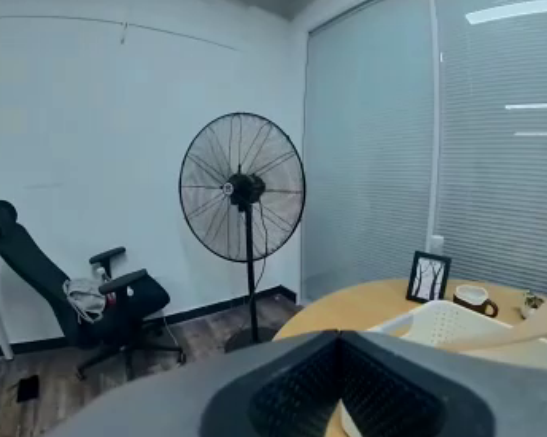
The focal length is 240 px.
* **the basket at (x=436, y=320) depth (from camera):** 34.2 centimetres.
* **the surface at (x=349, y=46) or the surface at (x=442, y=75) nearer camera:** The surface at (x=442, y=75).
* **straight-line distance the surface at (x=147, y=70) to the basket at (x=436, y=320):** 190.6 centimetres.
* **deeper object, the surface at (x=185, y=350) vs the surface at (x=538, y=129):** The surface at (x=185, y=350).
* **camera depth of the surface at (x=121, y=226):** 147.7 centimetres.
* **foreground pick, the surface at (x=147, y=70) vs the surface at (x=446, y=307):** The surface at (x=446, y=307).
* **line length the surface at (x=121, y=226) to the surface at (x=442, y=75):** 200.1 centimetres.
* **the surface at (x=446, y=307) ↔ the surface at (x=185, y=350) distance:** 156.6 centimetres.
